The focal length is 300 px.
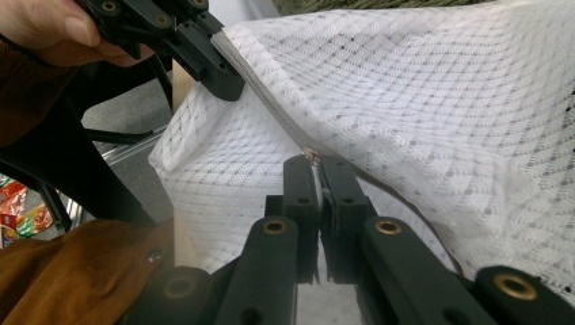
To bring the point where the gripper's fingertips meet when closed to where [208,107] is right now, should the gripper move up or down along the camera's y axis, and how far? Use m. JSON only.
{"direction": "up", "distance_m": 0.037}

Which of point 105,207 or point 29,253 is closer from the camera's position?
point 29,253

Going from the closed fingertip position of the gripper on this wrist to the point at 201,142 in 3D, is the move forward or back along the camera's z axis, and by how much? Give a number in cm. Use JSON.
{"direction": "forward", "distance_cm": 4.9}

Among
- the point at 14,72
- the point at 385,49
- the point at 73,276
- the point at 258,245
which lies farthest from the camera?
the point at 73,276

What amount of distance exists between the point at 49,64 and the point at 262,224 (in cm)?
23.8

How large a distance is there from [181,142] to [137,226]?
280mm

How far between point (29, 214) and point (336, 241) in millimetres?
1603

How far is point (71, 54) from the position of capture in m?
0.207

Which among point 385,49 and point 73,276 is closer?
point 385,49

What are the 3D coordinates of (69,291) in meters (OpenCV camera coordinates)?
(-0.187, 0.112, 0.251)

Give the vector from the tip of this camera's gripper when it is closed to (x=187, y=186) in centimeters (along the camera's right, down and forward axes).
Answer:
(-5.9, 0.6, 3.6)

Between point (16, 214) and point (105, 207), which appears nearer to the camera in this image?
point (105, 207)

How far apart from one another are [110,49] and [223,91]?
10.0 cm

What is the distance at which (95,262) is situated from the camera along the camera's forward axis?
0.292m

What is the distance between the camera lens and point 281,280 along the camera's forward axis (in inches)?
1.99

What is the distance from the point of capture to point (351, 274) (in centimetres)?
7.4

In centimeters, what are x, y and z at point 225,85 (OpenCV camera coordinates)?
(-3.0, -3.8, 14.7)

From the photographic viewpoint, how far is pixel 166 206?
3.583ft

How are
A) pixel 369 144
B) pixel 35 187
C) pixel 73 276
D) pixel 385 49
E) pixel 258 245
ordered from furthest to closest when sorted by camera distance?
pixel 35 187 → pixel 73 276 → pixel 385 49 → pixel 369 144 → pixel 258 245

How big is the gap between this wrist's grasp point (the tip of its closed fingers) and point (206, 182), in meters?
0.057

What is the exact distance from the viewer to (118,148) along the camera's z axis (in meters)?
1.372

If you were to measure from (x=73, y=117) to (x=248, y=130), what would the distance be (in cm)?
27.0

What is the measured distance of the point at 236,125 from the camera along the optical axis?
0.532 feet

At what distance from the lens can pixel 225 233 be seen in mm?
141

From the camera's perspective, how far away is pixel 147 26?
140 millimetres

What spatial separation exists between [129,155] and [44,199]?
35.3 cm

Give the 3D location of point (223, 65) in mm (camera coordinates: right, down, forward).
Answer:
(-31, -47, 144)
